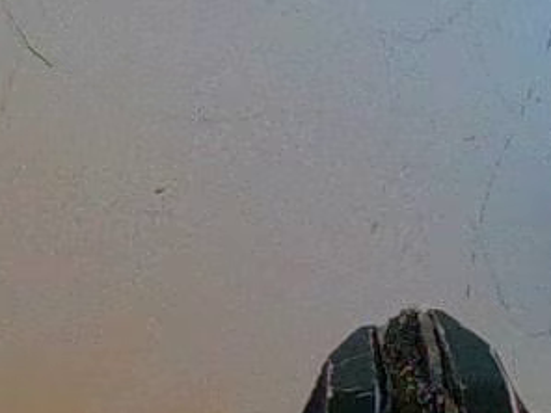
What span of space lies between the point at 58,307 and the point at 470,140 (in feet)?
0.43

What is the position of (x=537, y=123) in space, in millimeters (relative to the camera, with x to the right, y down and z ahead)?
(70, -22, 201)

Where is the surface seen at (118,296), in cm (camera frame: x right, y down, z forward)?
(-4.7, 2.7, 22.9)

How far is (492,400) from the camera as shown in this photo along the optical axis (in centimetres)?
8.1

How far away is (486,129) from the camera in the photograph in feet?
0.66

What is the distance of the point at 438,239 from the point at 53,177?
0.360ft

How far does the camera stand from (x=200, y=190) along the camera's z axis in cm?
21.3

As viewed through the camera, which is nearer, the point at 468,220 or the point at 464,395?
the point at 464,395

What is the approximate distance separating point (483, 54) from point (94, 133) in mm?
104

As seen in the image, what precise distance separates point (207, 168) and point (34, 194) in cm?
4.9

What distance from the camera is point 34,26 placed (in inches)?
7.68

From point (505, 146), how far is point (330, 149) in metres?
0.05

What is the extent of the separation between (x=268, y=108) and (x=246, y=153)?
0.046 feet

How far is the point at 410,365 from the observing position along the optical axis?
90 millimetres

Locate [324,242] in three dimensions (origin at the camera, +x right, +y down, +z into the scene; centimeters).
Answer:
(1.4, 1.1, 21.9)

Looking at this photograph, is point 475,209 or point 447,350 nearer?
point 447,350

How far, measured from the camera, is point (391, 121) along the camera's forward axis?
0.666 feet

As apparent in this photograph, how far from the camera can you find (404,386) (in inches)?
3.40

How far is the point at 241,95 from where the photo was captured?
20.1 cm

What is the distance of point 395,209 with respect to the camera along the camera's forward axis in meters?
0.21
